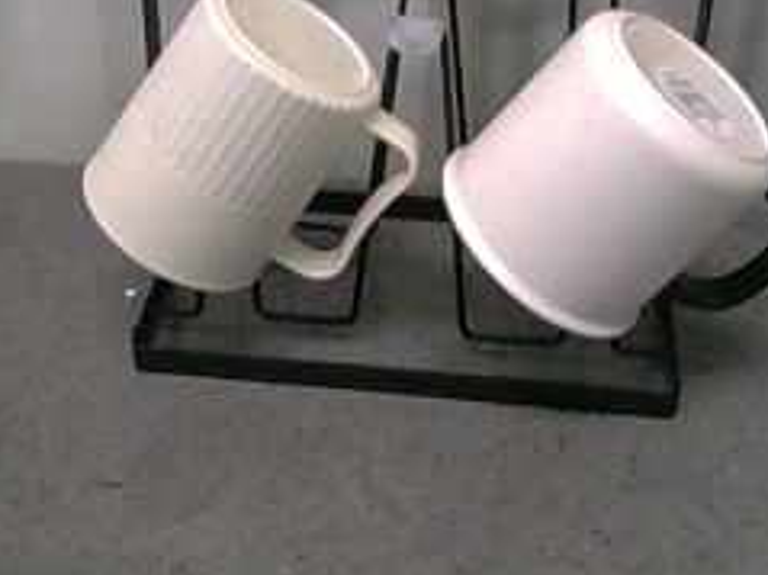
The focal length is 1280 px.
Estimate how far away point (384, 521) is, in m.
0.468
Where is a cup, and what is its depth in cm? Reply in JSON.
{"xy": [258, 94], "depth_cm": 44.5}
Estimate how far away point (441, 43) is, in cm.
49.8
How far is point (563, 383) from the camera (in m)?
0.514
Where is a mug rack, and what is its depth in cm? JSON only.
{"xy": [416, 322], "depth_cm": 56.3}
